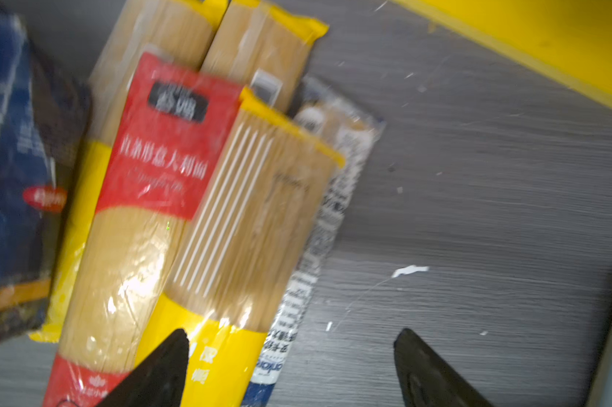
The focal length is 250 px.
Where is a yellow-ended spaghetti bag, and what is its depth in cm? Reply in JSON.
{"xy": [264, 40], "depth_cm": 21.2}
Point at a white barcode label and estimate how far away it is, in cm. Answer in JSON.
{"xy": [267, 85], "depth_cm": 21.3}
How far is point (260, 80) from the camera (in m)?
0.212
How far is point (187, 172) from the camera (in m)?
0.178
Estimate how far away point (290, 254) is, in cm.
18.4
